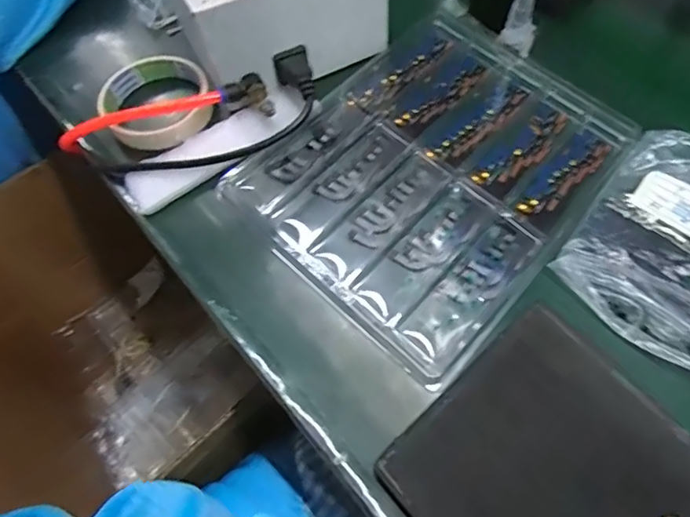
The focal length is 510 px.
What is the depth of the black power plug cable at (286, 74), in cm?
39.1
